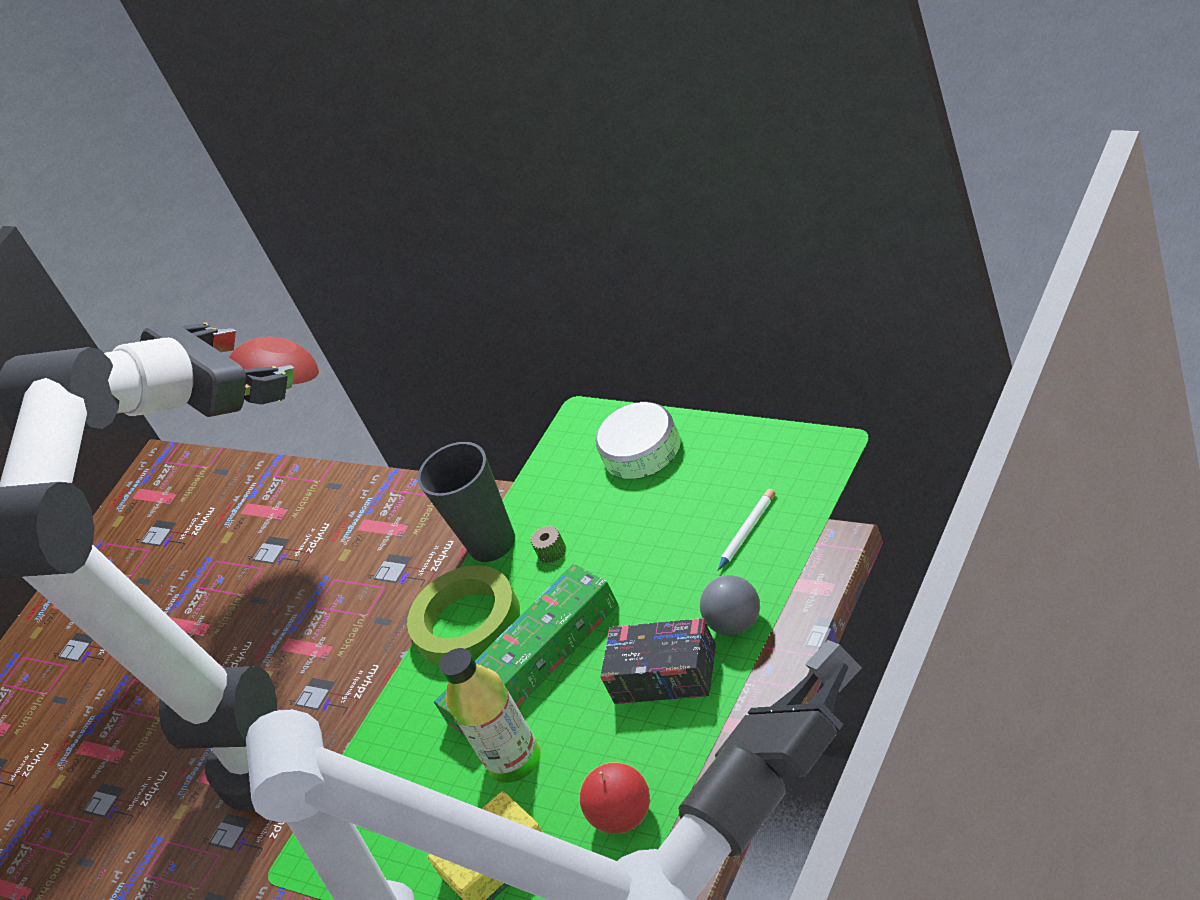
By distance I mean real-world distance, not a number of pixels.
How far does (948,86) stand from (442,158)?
1.954 metres

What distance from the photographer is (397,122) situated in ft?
7.364

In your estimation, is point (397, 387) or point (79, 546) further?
point (397, 387)

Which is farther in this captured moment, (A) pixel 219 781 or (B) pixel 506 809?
(A) pixel 219 781

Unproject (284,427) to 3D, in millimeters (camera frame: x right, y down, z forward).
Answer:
(-623, -44, 3888)

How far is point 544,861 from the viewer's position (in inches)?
56.12

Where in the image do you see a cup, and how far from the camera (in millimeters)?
(468, 499), 1953 millimeters

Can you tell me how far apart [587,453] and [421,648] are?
29.5cm

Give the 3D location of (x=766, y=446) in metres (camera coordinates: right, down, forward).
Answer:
(0.170, -0.004, 2.010)

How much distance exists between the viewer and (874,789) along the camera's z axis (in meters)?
1.103

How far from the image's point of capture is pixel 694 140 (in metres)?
2.065

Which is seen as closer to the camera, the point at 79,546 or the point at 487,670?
the point at 79,546

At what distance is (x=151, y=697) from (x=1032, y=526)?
3.559ft

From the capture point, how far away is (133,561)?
2.217m

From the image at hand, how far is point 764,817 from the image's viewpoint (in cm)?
146.1

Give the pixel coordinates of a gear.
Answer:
(548, 544)

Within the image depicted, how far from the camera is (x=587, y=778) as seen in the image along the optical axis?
1716 mm

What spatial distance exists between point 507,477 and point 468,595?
712 mm

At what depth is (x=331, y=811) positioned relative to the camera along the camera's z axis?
4.767ft
